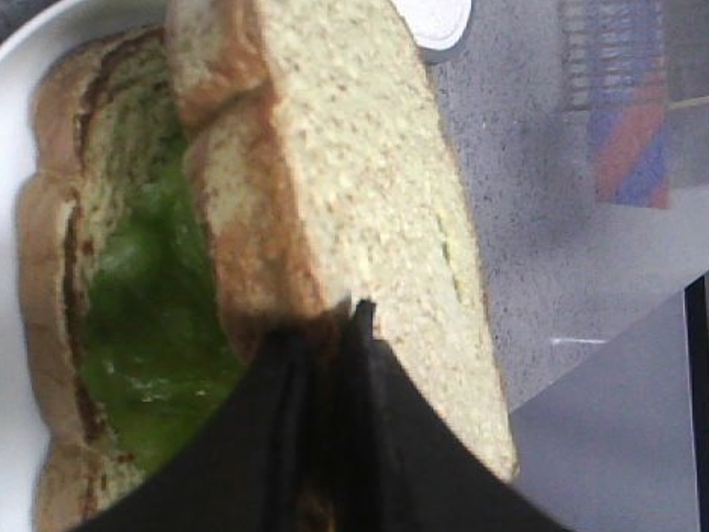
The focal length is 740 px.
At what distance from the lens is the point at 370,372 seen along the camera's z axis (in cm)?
10.5

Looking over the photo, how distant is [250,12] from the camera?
121 millimetres

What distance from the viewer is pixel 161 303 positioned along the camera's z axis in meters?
0.16

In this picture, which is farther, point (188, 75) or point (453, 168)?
point (453, 168)

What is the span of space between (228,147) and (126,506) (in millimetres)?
66

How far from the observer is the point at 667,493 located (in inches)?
40.22

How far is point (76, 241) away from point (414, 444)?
0.341 ft

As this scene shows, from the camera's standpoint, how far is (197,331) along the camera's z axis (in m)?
0.16

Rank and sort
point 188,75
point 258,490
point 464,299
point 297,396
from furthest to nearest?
point 464,299 > point 188,75 > point 297,396 > point 258,490

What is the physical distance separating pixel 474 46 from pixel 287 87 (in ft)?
0.84

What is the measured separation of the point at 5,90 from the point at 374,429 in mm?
115

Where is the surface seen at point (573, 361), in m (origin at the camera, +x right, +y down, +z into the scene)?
(0.132, 0.057, 0.460)

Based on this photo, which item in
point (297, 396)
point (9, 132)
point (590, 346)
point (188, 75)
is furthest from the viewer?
point (590, 346)

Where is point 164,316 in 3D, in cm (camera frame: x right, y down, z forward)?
(-4.1, 1.1, 16.0)

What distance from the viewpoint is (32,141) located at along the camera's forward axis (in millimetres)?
167

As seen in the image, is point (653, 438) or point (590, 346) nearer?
point (590, 346)

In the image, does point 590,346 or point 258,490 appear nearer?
point 258,490

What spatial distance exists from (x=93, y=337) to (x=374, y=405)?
0.09 meters

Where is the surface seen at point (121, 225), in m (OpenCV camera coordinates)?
(-0.052, -0.009, 0.164)

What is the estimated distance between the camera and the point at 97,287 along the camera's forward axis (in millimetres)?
162

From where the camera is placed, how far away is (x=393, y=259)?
0.492ft

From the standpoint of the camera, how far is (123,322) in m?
0.16
